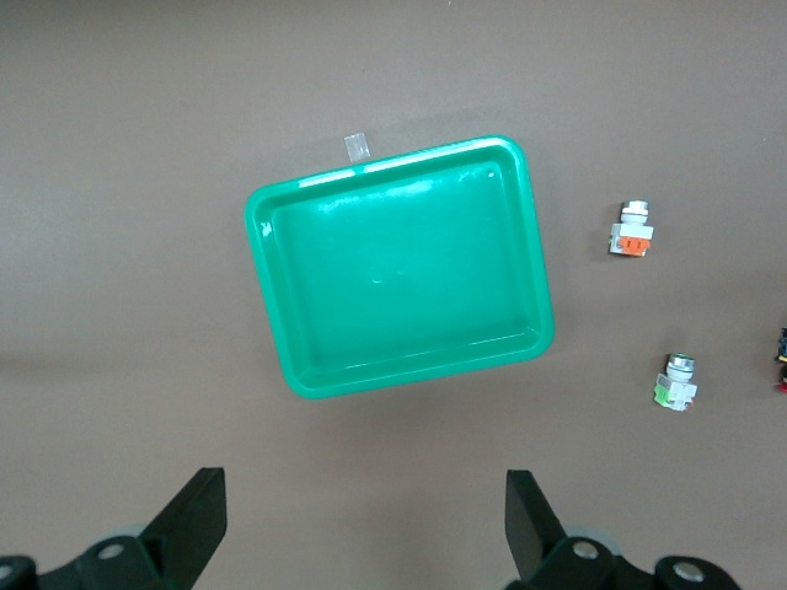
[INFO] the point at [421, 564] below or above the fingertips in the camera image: below
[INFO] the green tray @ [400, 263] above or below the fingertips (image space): above
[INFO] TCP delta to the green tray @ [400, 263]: 13 millimetres right, then 70 millimetres up, then 420 millimetres forward
